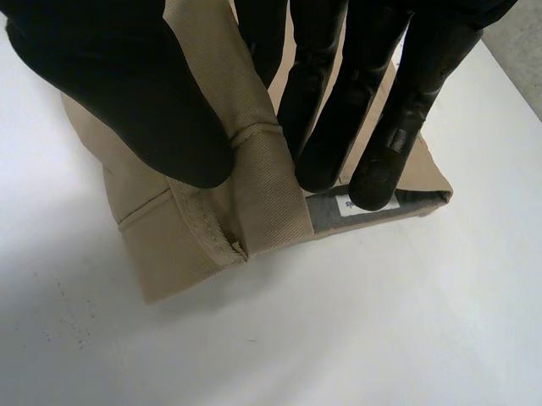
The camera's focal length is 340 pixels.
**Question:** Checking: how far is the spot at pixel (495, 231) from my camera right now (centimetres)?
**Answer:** 35.6 cm

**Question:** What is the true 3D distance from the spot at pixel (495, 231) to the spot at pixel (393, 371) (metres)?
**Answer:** 0.230 m

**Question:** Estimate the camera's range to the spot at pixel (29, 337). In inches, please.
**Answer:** 5.2 in

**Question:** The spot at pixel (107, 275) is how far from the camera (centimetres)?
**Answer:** 15.5 cm

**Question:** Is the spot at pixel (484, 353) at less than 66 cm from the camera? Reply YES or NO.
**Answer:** YES

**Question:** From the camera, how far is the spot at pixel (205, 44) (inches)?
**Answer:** 4.4 in

